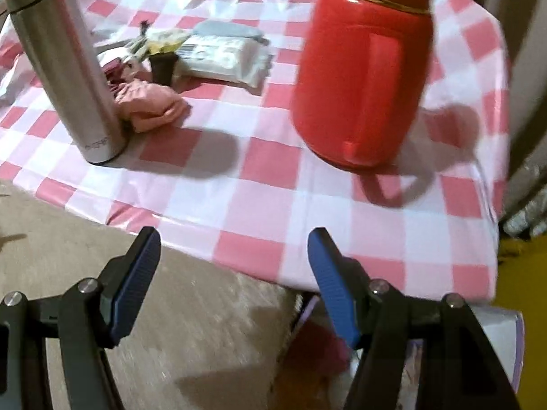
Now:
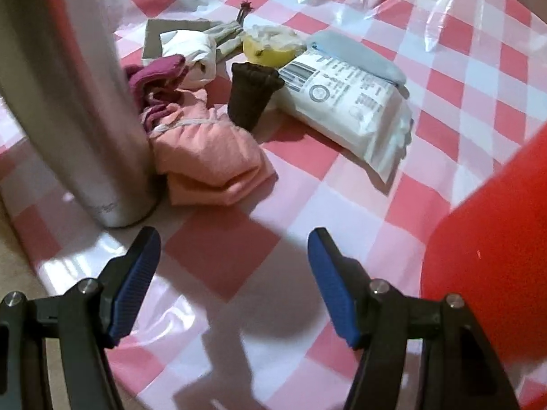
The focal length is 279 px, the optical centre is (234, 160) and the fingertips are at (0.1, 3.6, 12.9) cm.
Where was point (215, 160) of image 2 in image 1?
[153, 99]
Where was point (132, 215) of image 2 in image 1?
[115, 148]
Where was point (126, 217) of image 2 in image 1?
[112, 150]
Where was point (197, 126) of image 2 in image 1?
[139, 88]
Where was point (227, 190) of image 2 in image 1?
[165, 113]
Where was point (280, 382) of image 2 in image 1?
[230, 197]
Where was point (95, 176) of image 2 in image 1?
[94, 119]
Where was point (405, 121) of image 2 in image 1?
[264, 55]
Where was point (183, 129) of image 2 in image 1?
[132, 92]
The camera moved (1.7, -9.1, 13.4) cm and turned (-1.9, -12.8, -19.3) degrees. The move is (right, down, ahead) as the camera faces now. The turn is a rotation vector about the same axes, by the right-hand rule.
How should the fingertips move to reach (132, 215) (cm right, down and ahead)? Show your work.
Same point in image 1: (115, 148)
Lens distortion: too large to triangulate
Depth ≈ 17.0 cm
Right of the camera ≈ -6.6 cm
Down from the camera ≈ 3.5 cm
Offset = (right, down, depth) - fingertips = (-6.6, 3.5, 17.0) - (0.1, 3.6, 12.9) = (-6.7, -0.1, 4.1) cm
Would closing now pinch that exact spot? no
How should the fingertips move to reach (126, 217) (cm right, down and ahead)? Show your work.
Same point in image 1: (112, 150)
Lens distortion: too large to triangulate
Depth ≈ 16.8 cm
Right of the camera ≈ -7.0 cm
Down from the camera ≈ 3.6 cm
Offset = (right, down, depth) - fingertips = (-7.0, 3.6, 16.8) - (0.1, 3.6, 12.9) = (-7.1, 0.0, 3.9) cm
Would closing now pinch that exact spot? no
